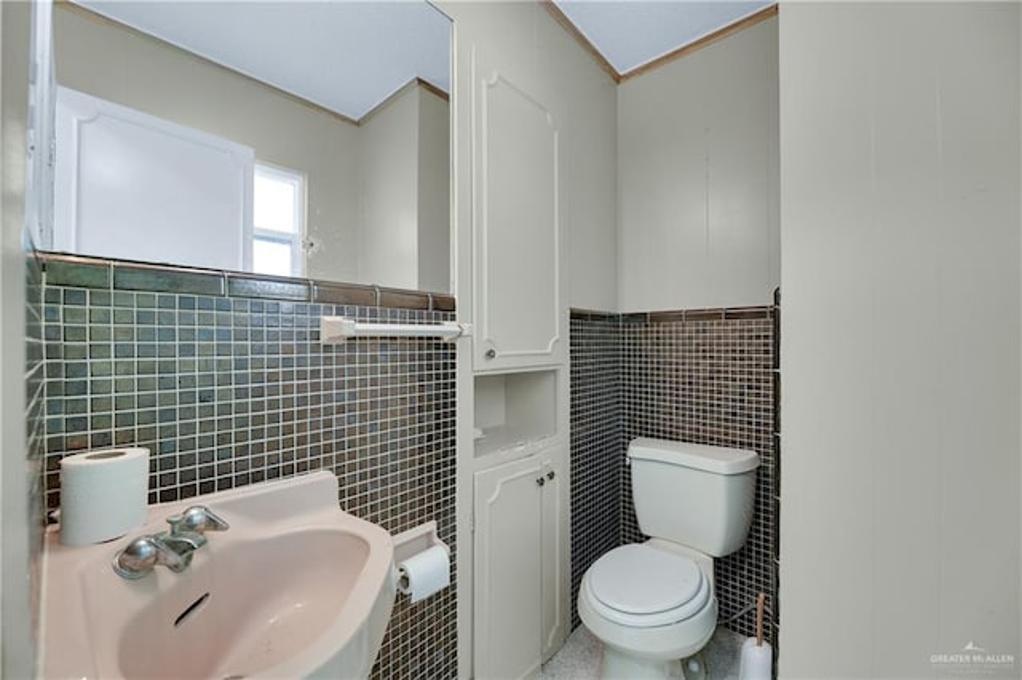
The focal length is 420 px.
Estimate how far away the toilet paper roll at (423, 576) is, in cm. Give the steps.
Endpoints: (398, 588), (450, 560)
True size ≈ 14.2 cm
Size in the image = √((450 - 398)² + (588 - 560)²) = 59 px
Distance from the camera = focal length × true size / size in the image = 420 × 14.2 / 59 = 101.1 cm
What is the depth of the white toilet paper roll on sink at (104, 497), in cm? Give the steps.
Endpoints: (103, 449), (103, 543)
True size ≈ 14.6 cm
Size in the image = 543 - 449 = 94 px
Distance from the camera = focal length × true size / size in the image = 420 × 14.6 / 94 = 65.2 cm
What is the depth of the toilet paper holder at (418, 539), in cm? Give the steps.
Endpoints: (393, 550), (438, 532)
True size ≈ 13.9 cm
Size in the image = √((438 - 393)² + (550 - 532)²) = 48 px
Distance from the camera = focal length × true size / size in the image = 420 × 13.9 / 48 = 121.6 cm
